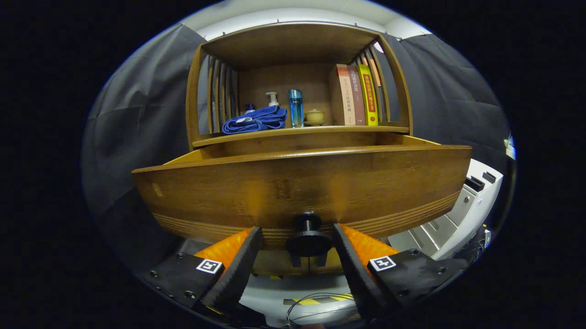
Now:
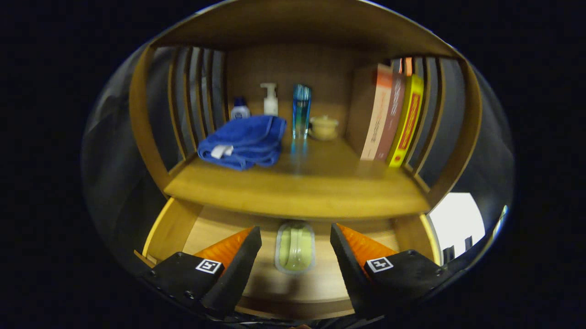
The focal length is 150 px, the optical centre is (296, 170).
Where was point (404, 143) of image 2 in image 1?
[372, 107]
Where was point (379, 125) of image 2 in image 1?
[349, 99]
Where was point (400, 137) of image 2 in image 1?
[367, 103]
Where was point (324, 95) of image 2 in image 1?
[311, 97]
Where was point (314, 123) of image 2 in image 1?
[307, 113]
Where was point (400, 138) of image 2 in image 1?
[367, 104]
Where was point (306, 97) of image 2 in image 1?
[298, 96]
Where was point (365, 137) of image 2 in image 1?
[343, 109]
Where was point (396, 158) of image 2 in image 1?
[371, 118]
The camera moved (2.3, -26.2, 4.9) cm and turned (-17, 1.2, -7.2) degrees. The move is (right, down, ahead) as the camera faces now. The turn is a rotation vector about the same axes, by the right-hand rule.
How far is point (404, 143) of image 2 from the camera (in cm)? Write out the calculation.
In image 1: (372, 107)
Lens distortion: too large to triangulate
Depth: about 30.5 cm
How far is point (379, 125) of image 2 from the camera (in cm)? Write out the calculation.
In image 1: (349, 99)
Lens distortion: too large to triangulate
Depth: about 30.9 cm
